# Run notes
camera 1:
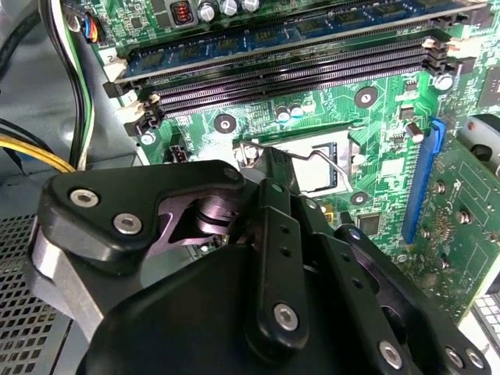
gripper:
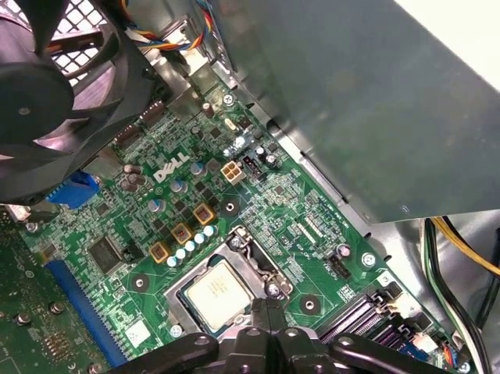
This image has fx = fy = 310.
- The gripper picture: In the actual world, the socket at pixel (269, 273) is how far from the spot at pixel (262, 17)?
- 5.1 in
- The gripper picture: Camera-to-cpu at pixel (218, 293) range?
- 7.0 in
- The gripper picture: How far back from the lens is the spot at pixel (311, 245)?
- 7.1 in
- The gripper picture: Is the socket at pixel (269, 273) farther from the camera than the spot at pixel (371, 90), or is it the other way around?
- the socket at pixel (269, 273)
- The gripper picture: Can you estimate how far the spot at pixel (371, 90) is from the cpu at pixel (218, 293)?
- 5.5 in
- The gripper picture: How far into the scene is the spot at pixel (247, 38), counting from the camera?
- 5.1 in
